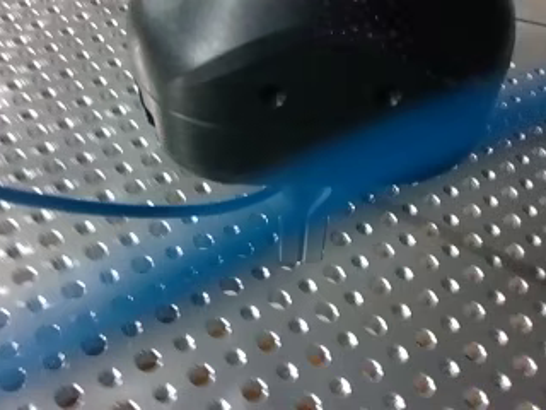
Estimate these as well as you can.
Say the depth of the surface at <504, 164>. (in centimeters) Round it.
That's 29 centimeters.

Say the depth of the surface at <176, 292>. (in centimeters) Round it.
That's 21 centimeters.

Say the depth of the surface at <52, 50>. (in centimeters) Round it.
That's 31 centimeters.

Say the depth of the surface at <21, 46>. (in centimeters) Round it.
That's 31 centimeters.

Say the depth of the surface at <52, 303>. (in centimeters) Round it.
That's 20 centimeters.

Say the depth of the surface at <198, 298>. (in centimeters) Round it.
That's 21 centimeters.

